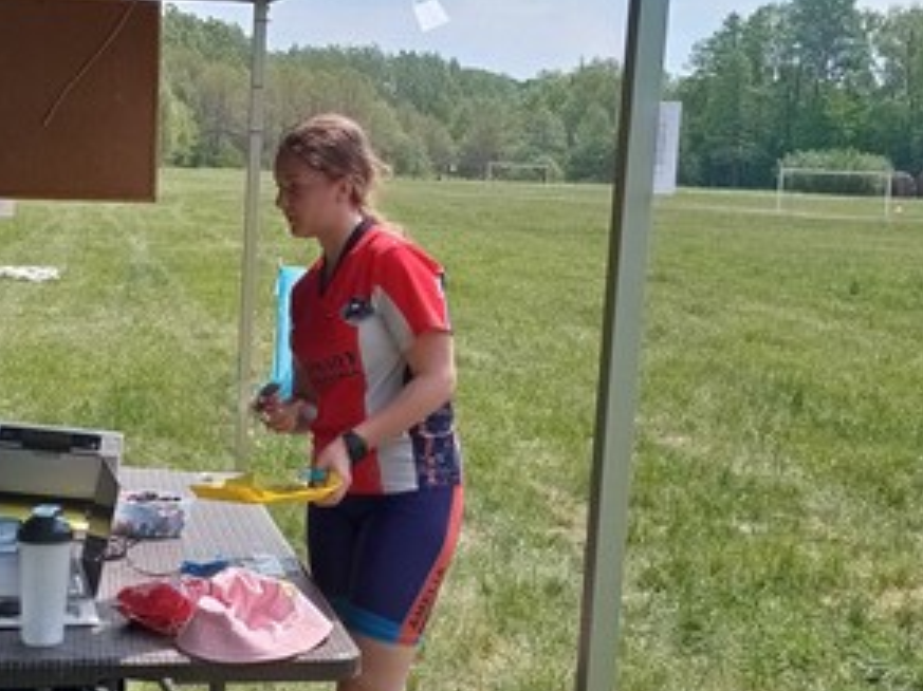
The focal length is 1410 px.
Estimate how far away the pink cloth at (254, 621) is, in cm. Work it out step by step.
Edge pixels: (179, 631), (331, 631)
Physical size ≈ 23.8 cm
Size in pixels = 331 - 179 = 152 px
Distance from the camera = focal length · physical size / size in pixels = 1410 · 23.8 / 152 = 220.8 cm
